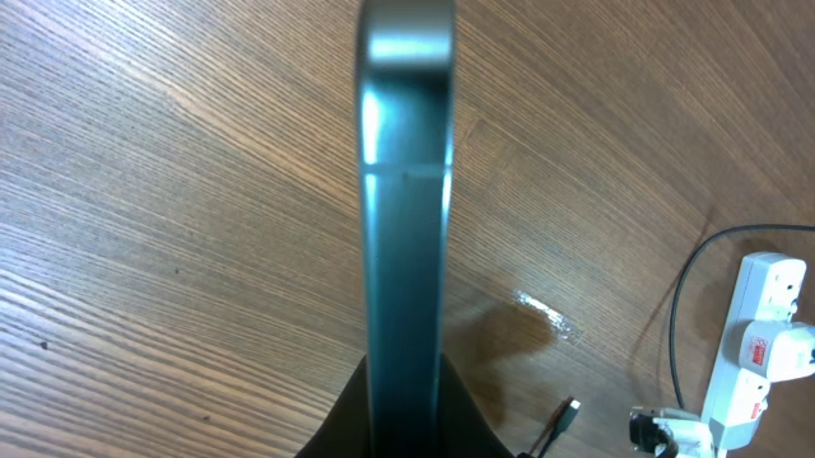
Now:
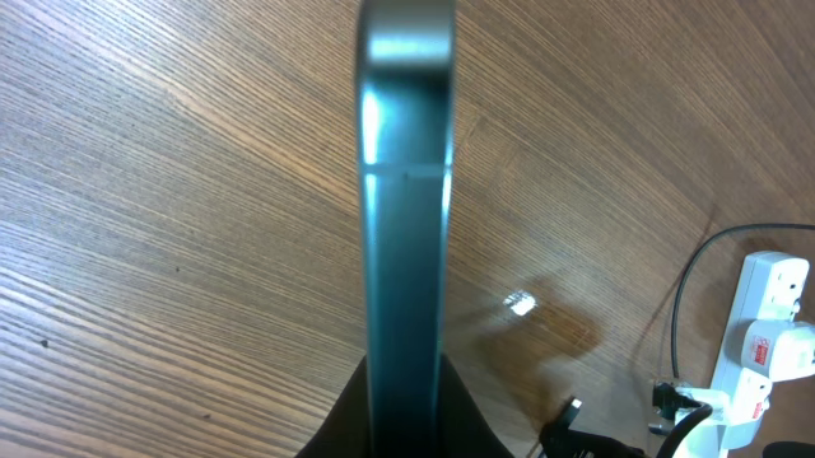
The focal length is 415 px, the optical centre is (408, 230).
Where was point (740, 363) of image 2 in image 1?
[738, 363]
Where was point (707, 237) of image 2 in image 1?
[704, 238]
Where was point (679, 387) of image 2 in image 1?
moved
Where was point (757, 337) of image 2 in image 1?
[754, 338]
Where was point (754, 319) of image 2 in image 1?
[752, 320]
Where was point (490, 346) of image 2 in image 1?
[489, 347]
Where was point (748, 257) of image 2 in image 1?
[745, 258]
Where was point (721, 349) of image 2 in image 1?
[719, 349]
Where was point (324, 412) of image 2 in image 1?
[322, 413]
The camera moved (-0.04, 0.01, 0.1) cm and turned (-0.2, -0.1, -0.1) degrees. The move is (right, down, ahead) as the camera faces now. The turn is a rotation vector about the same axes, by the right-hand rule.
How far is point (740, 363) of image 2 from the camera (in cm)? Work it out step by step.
In image 1: (738, 363)
Lens distortion: small
Corrected for the turn = (738, 363) rotated by (0.2, 0.1, 0.1) degrees = (739, 362)
Shift in x = 739 − 740 = -1 px, too small to triangulate
Depth ≈ 39.5 cm
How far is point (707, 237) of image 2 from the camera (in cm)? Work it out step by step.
In image 1: (704, 238)
Lens distortion: small
Corrected for the turn = (704, 238) rotated by (0.2, 0.1, 0.1) degrees = (705, 237)
Shift in x = 705 − 707 = -2 px, too small to triangulate
Depth ≈ 37.3 cm
